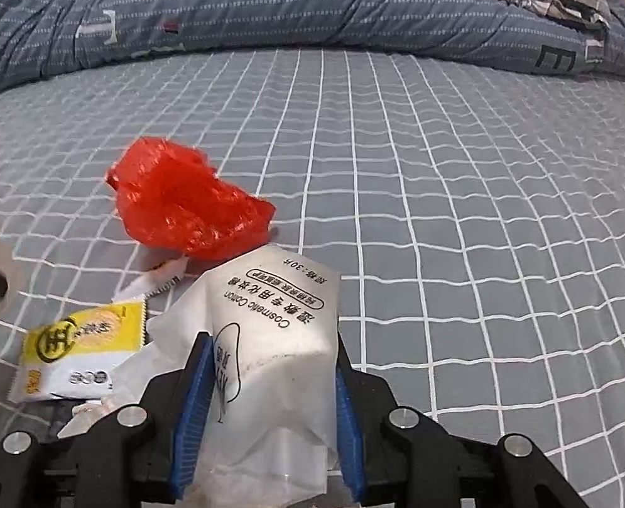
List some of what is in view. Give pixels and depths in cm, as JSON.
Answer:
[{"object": "grey checked bed", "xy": [481, 216], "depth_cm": 36.1}, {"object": "translucent white cotton pad bag", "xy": [275, 336], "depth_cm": 10.4}, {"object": "smaller white wrapper", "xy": [154, 283], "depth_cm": 28.8}]

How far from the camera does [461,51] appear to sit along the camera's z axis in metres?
0.727

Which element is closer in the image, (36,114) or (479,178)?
(479,178)

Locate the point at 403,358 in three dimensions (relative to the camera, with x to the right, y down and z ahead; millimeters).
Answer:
(63, 71, 255)

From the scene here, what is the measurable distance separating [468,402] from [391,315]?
86 mm

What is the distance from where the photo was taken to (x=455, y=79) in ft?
2.196

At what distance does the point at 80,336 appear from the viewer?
9.65 inches

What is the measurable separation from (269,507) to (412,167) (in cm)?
39.5

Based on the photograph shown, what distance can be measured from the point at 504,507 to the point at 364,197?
0.338 metres

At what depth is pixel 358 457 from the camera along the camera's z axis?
0.233 ft

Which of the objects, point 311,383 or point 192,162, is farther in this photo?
point 192,162

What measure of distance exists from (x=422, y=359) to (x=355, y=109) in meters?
0.411

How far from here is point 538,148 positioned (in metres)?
0.469

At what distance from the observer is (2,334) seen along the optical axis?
25.3cm

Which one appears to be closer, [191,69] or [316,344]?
[316,344]

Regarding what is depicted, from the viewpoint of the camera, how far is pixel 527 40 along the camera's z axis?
0.683 m

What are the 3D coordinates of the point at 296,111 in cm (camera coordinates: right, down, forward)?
(-2.1, -20.9, 54.3)

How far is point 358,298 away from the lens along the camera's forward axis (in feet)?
0.949
